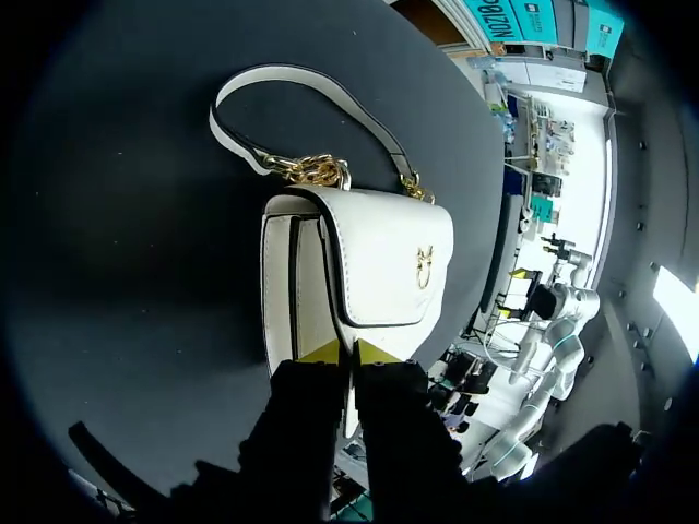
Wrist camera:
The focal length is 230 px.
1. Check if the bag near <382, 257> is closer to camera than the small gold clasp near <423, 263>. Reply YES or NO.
YES
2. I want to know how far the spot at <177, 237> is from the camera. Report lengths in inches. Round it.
It's roughly 4 inches from the lens.
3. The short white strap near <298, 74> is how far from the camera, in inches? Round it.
Looks like 5 inches.
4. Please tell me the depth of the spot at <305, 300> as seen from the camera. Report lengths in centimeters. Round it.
About 13 centimeters from the camera.
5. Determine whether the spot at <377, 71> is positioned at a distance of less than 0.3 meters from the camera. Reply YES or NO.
YES
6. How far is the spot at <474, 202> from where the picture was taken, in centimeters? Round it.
44 centimeters from the camera.
